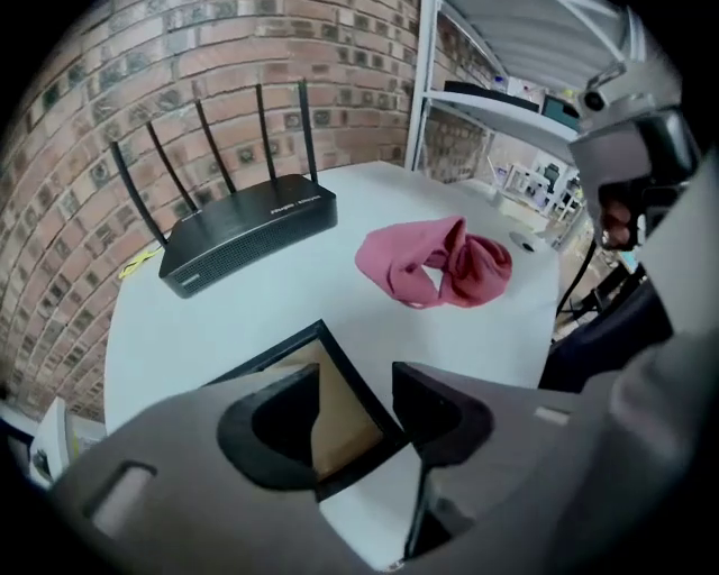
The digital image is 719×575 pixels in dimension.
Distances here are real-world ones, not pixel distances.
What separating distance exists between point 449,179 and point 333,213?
1.064 metres

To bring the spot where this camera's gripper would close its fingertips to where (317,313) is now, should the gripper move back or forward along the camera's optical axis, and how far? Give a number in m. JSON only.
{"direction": "forward", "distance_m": 0.045}

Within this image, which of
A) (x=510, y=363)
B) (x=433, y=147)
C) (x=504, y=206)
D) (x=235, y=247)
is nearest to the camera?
(x=510, y=363)

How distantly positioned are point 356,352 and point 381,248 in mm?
111

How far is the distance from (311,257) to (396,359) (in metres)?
0.149

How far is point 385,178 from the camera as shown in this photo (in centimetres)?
40.5

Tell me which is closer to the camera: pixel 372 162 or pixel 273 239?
pixel 273 239

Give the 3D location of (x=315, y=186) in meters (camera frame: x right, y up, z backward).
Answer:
(-0.070, 0.151, -0.241)

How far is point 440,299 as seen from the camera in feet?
0.548

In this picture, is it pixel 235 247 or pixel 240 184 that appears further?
pixel 240 184

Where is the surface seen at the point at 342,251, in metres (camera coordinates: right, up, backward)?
(-0.022, 0.040, -0.212)

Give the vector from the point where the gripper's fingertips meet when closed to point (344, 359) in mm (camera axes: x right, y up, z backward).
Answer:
(-20, -6, -13)

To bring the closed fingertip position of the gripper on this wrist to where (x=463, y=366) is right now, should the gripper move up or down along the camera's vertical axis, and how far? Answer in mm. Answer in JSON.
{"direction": "down", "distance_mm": 19}

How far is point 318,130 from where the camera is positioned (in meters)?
0.355

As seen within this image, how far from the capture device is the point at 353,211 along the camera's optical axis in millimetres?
278

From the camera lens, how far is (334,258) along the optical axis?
20.3 centimetres

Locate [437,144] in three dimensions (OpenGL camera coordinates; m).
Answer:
(0.374, 0.667, -0.639)

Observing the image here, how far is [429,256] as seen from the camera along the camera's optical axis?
0.598 feet

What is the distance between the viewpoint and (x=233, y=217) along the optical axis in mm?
189

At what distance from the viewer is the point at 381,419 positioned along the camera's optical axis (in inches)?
3.91

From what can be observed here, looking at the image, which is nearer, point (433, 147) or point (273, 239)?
point (273, 239)

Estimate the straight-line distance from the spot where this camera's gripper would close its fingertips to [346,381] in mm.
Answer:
28

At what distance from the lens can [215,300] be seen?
0.160 metres

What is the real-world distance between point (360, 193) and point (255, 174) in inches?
10.65

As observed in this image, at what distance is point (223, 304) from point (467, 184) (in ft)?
4.429

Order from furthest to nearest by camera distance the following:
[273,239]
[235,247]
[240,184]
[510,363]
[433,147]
1. [433,147]
2. [240,184]
3. [273,239]
4. [235,247]
5. [510,363]

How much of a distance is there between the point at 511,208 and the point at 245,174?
817 mm
